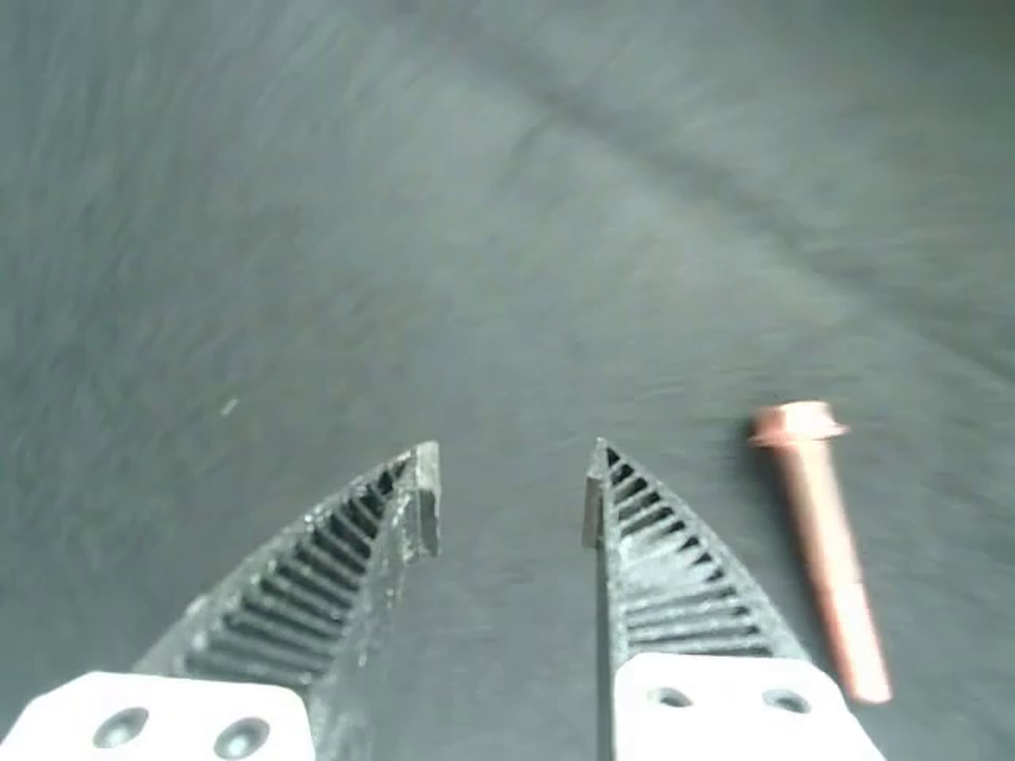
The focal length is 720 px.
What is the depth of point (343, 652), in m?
0.086
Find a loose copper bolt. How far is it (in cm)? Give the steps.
Position in the image: (817, 547)
Endpoints: (787, 403), (890, 684)
Span in the image = sqrt((890 - 787)^2 + (684 - 403)^2) = 299 px
Actual span ≈ 7.9 cm
Depth = focal length * actual span / span in the image = 720 * 7.9 / 299 = 19.0 cm
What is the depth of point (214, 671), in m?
0.081
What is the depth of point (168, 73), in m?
0.204
